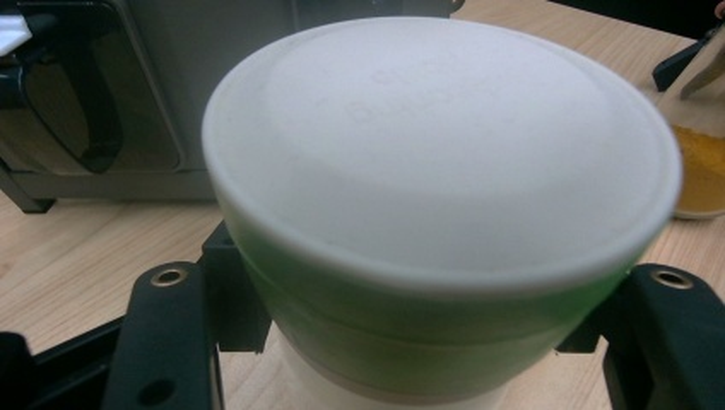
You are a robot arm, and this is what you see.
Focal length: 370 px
**Question:** camera to the spot at pixel (130, 234) longer than camera to the spot at pixel (67, 320)?
[1] Yes
[2] No
**Answer:** [1]

**Question:** Please report the distance between the lens and the spot at pixel (544, 393).
[1] 33.3 cm
[2] 21.7 cm
[3] 9.2 cm
[4] 14.1 cm
**Answer:** [4]

**Question:** How far is the spot at pixel (691, 229) located from the spot at pixel (130, 234)?
[1] 18.5 cm
[2] 28.8 cm
**Answer:** [2]

**Question:** Identify the one closer to the camera: the spot at pixel (691, 229) or the spot at pixel (276, 356).
[1] the spot at pixel (691, 229)
[2] the spot at pixel (276, 356)
**Answer:** [2]

**Question:** I need the actual distance from the spot at pixel (195, 210) to the spot at pixel (276, 356), not the on-screen one.
[1] 0.9 cm
[2] 4.1 cm
[3] 8.7 cm
[4] 1.9 cm
**Answer:** [3]

